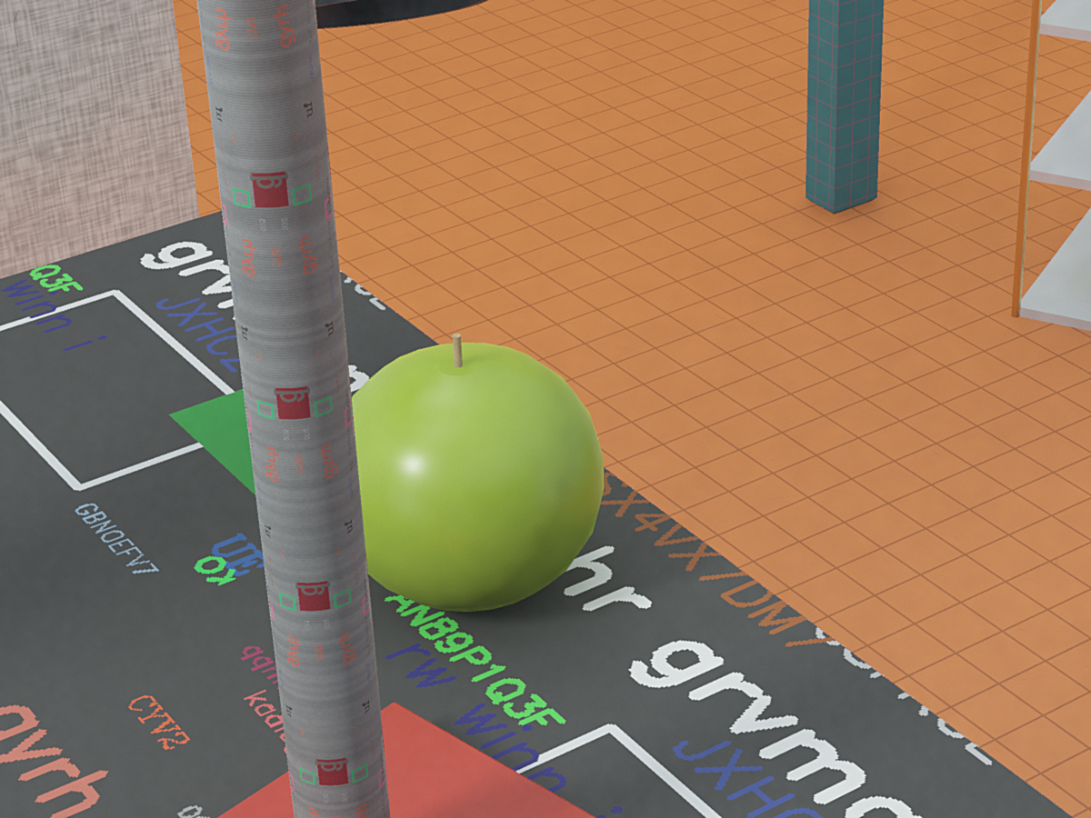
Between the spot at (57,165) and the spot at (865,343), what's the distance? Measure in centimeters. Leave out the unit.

134.5

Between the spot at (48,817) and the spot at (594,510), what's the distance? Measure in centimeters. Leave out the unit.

18.1

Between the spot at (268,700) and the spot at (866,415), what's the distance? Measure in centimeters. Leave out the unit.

150.1

